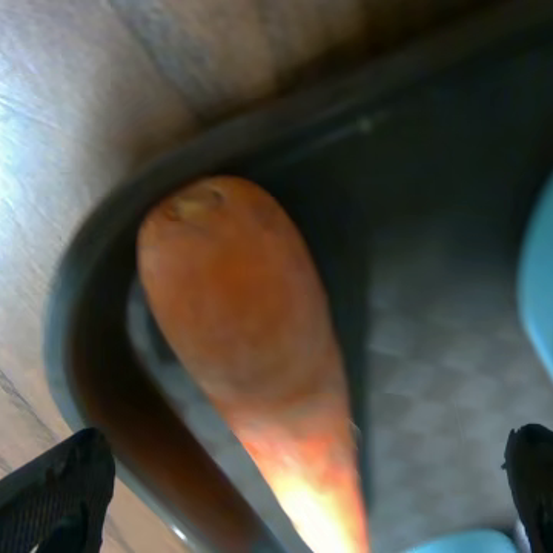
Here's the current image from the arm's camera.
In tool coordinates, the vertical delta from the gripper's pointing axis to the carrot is 3.4 cm up.
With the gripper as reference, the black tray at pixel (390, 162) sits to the right.
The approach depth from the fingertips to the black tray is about 3.3 cm.
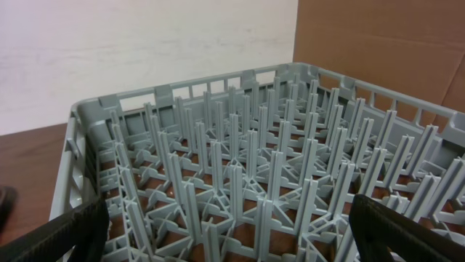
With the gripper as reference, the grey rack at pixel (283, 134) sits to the right.
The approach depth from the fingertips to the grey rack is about 24.3 cm.
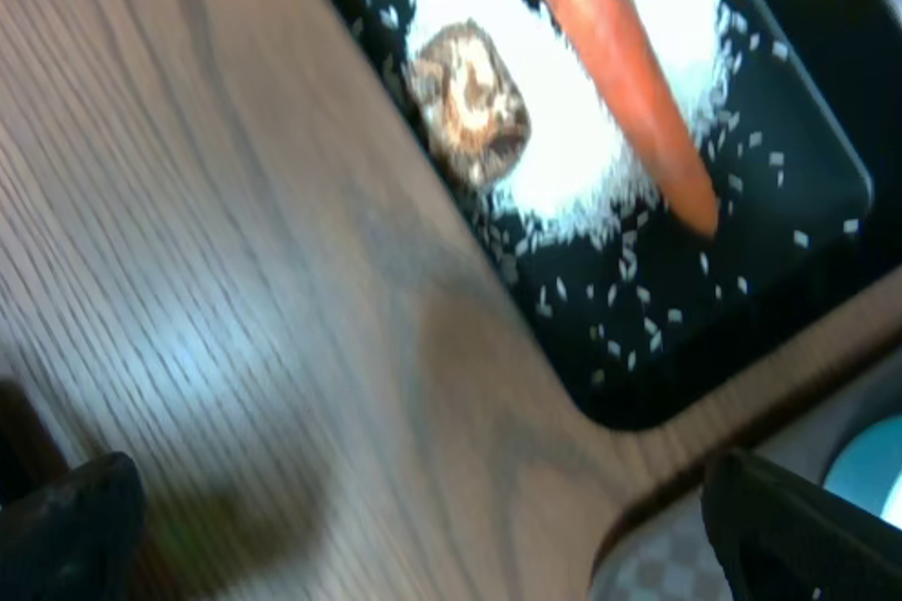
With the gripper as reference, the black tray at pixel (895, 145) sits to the right.
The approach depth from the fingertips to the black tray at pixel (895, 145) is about 17.4 cm.
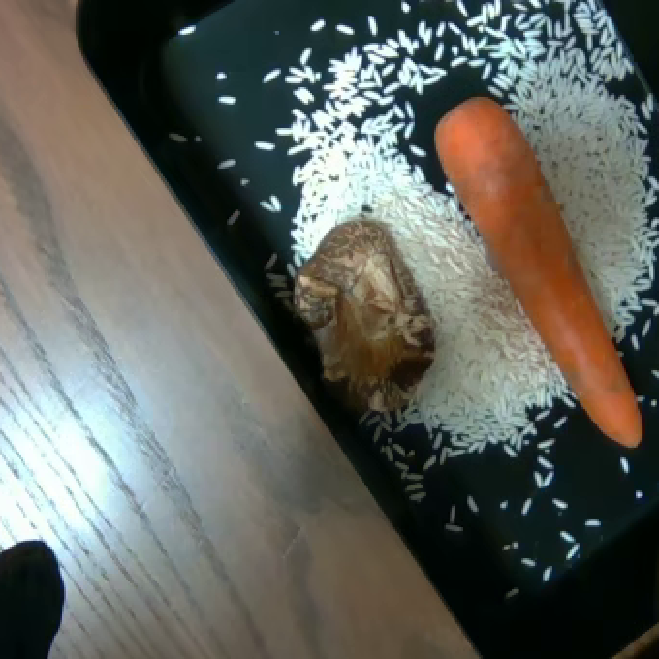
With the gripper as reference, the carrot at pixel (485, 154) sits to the right.
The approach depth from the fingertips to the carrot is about 14.4 cm.
